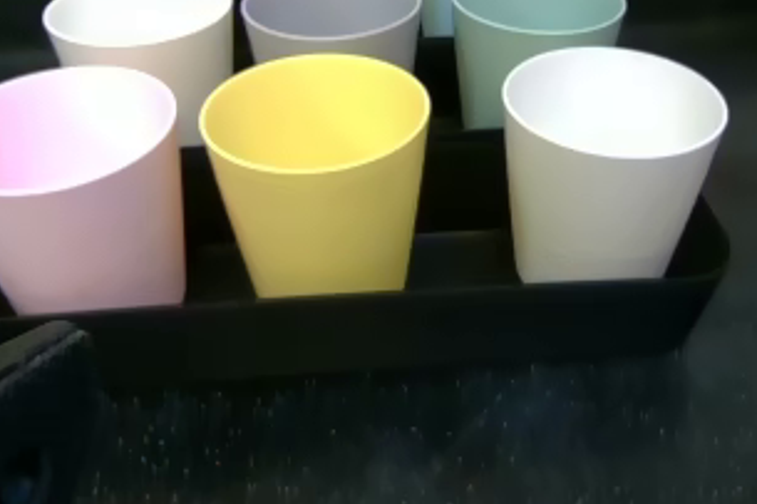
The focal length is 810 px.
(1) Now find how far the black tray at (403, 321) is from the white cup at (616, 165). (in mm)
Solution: 91mm
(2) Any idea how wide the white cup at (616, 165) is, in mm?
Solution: 65mm
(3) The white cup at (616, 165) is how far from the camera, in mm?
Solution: 243mm
